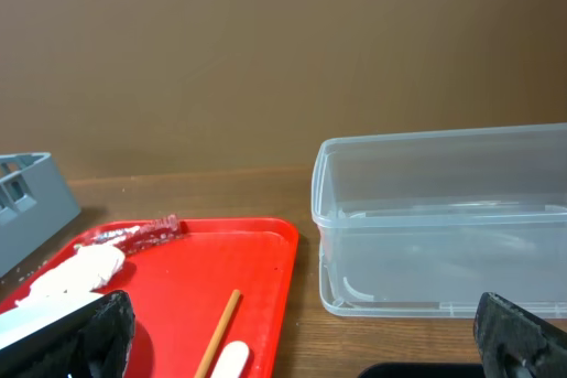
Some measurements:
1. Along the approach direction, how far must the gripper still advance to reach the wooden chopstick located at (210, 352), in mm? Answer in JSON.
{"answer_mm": 135}
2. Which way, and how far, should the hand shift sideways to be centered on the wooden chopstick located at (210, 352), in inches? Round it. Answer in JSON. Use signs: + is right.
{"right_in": -3}
